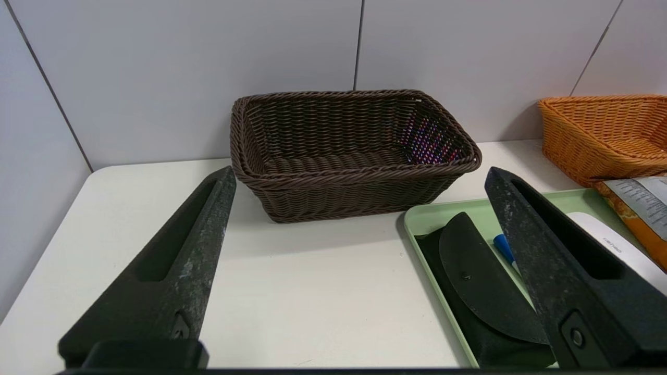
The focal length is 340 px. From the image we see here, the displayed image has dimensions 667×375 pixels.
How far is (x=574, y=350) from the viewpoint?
7.5cm

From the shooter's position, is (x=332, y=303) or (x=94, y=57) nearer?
(x=332, y=303)

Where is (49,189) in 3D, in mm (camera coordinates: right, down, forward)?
(-353, 6, 418)

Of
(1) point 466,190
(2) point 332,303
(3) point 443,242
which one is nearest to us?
(2) point 332,303

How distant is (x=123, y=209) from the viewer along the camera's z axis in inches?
17.57

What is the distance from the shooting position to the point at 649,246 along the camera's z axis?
1.363 feet

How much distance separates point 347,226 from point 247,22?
29.0 centimetres

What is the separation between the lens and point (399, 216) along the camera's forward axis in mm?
455

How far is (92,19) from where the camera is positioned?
391mm

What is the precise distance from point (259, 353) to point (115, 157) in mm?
383

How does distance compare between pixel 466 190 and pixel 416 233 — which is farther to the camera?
pixel 466 190

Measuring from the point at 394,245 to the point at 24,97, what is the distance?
468 millimetres

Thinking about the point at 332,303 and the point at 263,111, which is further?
the point at 263,111

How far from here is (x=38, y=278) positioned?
1.182ft

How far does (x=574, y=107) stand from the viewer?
58.9cm

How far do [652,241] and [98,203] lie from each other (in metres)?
0.714

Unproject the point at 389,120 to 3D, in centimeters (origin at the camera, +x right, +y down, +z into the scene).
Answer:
(9.5, -10.4, 53.9)

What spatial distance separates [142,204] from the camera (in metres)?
0.453

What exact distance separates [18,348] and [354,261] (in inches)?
13.05

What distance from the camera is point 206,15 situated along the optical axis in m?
0.411

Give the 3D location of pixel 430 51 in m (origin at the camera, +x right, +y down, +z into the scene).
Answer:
(0.147, -0.197, 0.494)

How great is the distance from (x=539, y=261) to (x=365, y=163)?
0.447 meters

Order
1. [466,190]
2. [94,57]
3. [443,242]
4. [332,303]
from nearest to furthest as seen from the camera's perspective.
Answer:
[332,303] < [443,242] < [94,57] < [466,190]
